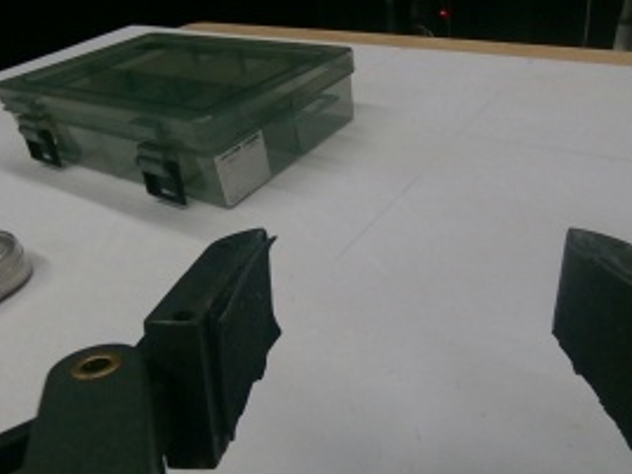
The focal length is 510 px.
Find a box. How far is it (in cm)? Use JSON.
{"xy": [189, 114], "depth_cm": 24.9}
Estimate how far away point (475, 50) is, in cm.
47.6
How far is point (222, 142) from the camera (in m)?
0.25
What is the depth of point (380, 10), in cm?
170.8
